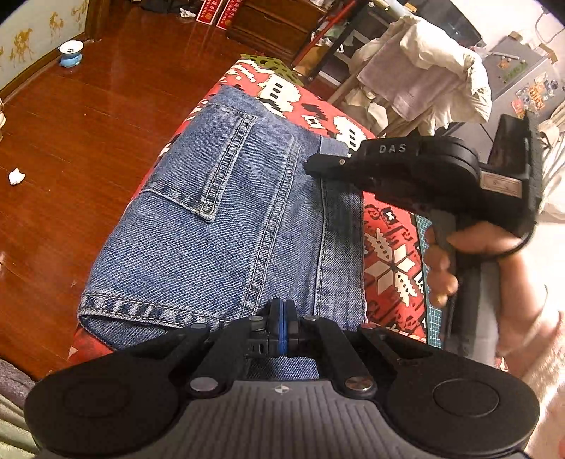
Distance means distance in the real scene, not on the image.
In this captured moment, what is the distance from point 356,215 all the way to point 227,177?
118 mm

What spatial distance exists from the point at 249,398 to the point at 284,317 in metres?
0.069

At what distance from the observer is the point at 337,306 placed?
17.9cm

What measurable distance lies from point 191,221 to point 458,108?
1192mm

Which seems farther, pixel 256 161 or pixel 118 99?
pixel 118 99

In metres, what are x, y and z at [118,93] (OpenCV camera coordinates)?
(-0.639, -0.599, 0.753)

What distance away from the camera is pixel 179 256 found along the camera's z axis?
0.459 feet

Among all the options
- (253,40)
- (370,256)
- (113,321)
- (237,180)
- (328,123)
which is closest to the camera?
(113,321)

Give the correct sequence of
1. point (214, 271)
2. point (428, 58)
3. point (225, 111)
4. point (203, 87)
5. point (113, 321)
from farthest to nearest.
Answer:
1. point (203, 87)
2. point (428, 58)
3. point (225, 111)
4. point (214, 271)
5. point (113, 321)

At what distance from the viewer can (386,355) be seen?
7.3cm

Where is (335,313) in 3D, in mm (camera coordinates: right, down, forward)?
(37, 46, 176)

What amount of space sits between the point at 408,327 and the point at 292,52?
1.706 meters

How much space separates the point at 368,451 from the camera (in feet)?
0.127

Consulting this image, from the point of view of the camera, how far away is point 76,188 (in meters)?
0.576

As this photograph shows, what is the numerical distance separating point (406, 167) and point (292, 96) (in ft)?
0.780

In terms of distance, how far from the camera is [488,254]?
145 millimetres

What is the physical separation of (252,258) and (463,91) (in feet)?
3.710

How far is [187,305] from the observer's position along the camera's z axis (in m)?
0.130

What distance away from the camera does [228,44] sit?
1243 millimetres

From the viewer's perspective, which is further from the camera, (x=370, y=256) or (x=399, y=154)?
(x=370, y=256)

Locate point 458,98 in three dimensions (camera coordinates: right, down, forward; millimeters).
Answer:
(730, -613, 777)

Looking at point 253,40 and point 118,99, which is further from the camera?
point 253,40

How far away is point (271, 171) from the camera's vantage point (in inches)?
8.13
